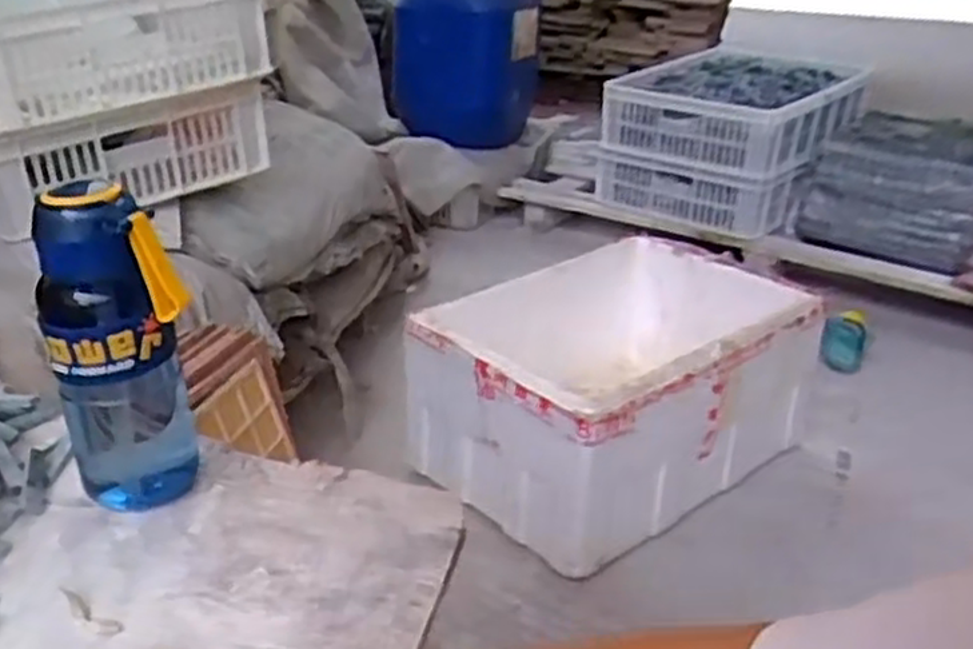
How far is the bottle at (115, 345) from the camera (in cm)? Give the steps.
Opposite edges: (102, 180), (125, 510)
True span ≈ 22.0 cm
Apparent span = √((125 − 102)² + (510 − 180)²) = 331 px
Focal length ≈ 960 px
Depth = focal length × true span / apparent span = 960 × 22.0 / 331 = 63.8 cm
